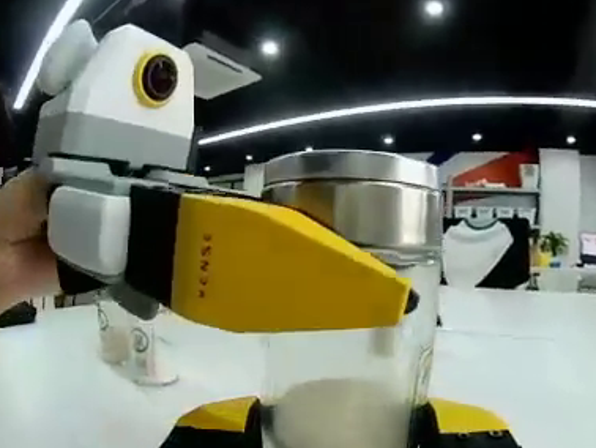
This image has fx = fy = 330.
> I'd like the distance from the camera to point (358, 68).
Approx. 138.7 in.
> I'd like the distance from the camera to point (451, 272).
Approx. 43.9 in.
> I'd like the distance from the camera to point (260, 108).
Approx. 182.7 in.
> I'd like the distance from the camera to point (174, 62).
Approx. 5.3 in.
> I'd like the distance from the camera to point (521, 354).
Approx. 12.6 in.
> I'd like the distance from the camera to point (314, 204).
Approx. 3.2 in.
